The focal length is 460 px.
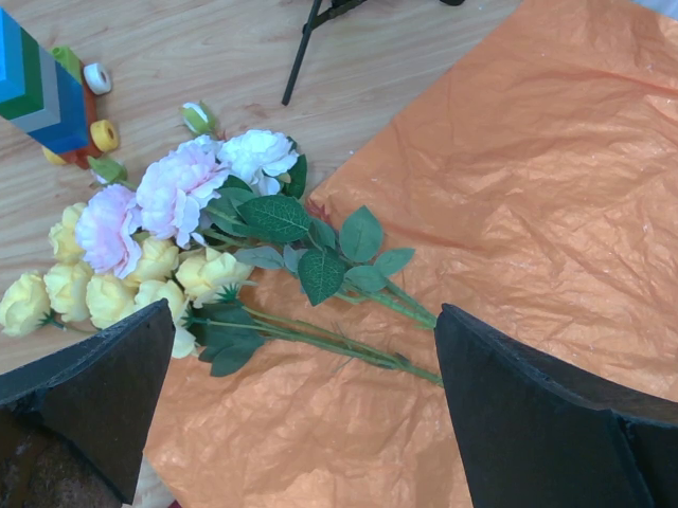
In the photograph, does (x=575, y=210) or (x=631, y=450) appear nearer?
(x=631, y=450)

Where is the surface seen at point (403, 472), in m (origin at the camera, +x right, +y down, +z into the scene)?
(0.045, 0.157, 0.330)

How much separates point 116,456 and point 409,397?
0.272m

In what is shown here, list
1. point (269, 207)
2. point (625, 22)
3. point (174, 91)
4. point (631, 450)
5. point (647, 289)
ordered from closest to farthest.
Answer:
1. point (631, 450)
2. point (269, 207)
3. point (647, 289)
4. point (625, 22)
5. point (174, 91)

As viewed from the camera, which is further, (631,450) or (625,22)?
(625,22)

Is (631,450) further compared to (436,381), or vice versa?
(436,381)

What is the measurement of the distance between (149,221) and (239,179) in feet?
0.237

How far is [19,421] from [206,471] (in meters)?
0.308

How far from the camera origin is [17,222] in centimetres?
40.9

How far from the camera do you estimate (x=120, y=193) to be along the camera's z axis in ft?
1.059

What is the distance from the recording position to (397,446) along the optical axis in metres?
0.335

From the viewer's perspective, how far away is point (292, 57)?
43.1 centimetres

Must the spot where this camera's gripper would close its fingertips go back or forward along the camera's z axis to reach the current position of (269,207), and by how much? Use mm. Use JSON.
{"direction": "forward", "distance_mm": 173}

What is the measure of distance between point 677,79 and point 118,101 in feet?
1.560

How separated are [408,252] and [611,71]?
0.227 metres

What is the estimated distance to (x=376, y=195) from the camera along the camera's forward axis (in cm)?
38.7

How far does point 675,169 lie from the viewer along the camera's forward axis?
349 mm

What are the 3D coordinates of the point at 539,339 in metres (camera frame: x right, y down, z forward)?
(0.146, 0.063, 0.345)

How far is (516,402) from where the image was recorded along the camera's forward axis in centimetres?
9.5

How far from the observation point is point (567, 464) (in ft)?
0.255

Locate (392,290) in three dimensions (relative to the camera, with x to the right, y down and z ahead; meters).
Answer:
(0.039, 0.028, 0.348)

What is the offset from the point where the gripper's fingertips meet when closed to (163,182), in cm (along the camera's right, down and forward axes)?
(-10.7, -6.7, 15.4)

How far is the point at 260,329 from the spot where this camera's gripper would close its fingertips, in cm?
20.0

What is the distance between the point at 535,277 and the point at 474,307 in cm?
5.1

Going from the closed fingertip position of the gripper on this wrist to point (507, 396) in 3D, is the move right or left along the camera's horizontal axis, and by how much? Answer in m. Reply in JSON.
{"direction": "right", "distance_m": 0.048}

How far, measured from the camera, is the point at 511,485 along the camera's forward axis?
0.318 ft

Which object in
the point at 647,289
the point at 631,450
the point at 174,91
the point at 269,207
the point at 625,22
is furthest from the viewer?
the point at 174,91
